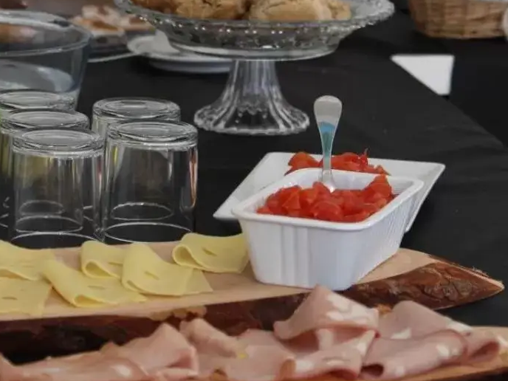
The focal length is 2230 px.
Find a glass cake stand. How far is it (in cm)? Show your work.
Location: (259, 59)
Endpoints: (176, 47), (389, 16)
Size in the image = sqrt((389 - 176)^2 + (47 - 16)^2) = 215 px
Actual size: about 20.3 cm
Depth = focal length * actual size / size in the image = 2230 * 20.3 / 215 = 210.6 cm
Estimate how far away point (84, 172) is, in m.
1.78
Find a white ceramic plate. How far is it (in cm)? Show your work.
Location: (281, 165)
Endpoints: (220, 205), (444, 170)
Size in the image = sqrt((444 - 220)^2 + (205 - 170)^2) = 227 px
Actual size: about 19.5 cm
Depth = focal length * actual size / size in the image = 2230 * 19.5 / 227 = 191.6 cm
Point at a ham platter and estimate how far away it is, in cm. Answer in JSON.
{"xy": [238, 372], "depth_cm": 151.6}
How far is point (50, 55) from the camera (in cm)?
205.1
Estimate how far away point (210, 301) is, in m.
1.63
